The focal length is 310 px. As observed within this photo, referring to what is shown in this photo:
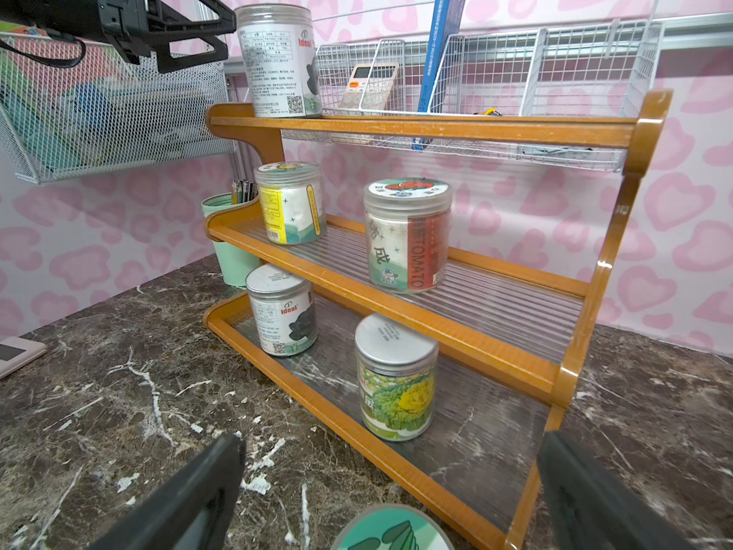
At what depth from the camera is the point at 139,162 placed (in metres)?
0.595

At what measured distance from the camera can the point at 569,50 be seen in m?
0.389

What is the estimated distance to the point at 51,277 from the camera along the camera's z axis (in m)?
0.614

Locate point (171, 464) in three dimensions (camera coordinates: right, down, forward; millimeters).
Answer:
(-205, 187, 339)

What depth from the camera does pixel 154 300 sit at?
2.062 feet

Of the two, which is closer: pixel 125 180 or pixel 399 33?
pixel 399 33

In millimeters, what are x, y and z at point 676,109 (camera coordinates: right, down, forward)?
(406, -201, 375)

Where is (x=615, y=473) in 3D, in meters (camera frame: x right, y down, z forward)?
(0.249, 0.185, 0.290)

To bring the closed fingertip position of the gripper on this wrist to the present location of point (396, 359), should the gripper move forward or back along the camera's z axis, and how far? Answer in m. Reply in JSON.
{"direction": "forward", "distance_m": 0.184}

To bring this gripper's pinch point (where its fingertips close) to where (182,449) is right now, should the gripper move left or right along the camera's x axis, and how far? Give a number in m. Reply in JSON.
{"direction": "left", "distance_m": 0.208}

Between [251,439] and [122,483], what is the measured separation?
0.399 ft

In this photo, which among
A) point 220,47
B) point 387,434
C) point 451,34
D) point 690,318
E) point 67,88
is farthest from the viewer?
point 67,88

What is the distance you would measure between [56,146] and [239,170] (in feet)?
1.198

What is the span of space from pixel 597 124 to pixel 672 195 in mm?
387

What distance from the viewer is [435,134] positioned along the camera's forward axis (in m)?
0.225

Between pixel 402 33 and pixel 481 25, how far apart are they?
135mm

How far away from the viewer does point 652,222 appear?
0.428 m

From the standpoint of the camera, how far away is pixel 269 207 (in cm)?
40.3

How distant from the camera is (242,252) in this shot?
25.10 inches

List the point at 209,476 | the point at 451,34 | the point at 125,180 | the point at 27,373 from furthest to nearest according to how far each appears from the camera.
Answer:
1. the point at 125,180
2. the point at 27,373
3. the point at 451,34
4. the point at 209,476

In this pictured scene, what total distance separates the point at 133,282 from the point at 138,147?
0.932ft

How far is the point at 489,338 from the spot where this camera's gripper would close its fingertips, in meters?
0.162

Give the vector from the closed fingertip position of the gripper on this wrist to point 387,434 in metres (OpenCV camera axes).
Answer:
(0.016, 0.104, 0.223)

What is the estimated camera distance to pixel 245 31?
0.341 meters

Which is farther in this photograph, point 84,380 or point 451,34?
point 84,380

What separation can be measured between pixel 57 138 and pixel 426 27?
60.6 cm
